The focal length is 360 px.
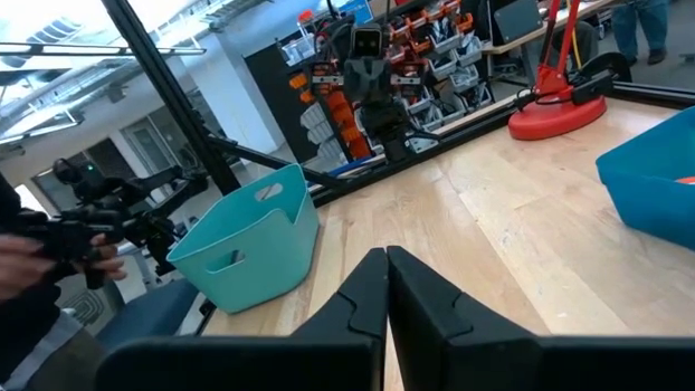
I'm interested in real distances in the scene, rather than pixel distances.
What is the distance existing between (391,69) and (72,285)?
171.1 centimetres

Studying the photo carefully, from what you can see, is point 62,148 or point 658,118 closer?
point 658,118

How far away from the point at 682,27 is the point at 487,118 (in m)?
3.29

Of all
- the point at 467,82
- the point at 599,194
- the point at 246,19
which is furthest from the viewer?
the point at 246,19

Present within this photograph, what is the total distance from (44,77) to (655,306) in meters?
5.73

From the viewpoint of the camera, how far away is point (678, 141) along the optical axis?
343mm

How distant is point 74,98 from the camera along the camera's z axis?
15.159 feet

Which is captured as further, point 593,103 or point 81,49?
point 81,49

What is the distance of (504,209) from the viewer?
45.4 cm

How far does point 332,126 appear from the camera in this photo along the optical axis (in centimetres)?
290.5

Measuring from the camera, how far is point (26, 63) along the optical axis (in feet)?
12.54

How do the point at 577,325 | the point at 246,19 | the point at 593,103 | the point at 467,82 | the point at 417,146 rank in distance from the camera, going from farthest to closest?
the point at 246,19
the point at 467,82
the point at 417,146
the point at 593,103
the point at 577,325

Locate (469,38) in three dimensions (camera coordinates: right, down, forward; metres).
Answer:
(0.728, -0.933, 2.149)

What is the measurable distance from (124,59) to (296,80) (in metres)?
3.04

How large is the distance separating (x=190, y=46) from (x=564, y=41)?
5096mm

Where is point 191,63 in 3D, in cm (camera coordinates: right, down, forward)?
(-205.3, -174.4, 477.5)

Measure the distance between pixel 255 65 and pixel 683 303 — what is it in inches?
167.89

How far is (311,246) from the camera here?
22.63 inches

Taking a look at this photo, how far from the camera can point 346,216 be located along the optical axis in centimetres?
67.8

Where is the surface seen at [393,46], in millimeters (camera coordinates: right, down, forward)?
(289, -927, 2255)

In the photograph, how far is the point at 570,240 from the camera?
1.158ft

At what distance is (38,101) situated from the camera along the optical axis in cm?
452.7

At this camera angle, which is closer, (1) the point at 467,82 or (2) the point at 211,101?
(1) the point at 467,82
